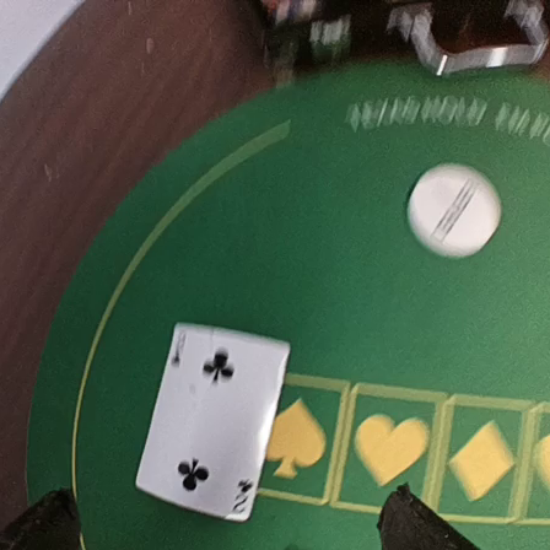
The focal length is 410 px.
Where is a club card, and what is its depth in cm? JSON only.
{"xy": [215, 410], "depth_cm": 18.8}
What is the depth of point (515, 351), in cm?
15.8
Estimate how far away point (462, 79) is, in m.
0.201
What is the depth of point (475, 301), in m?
0.169
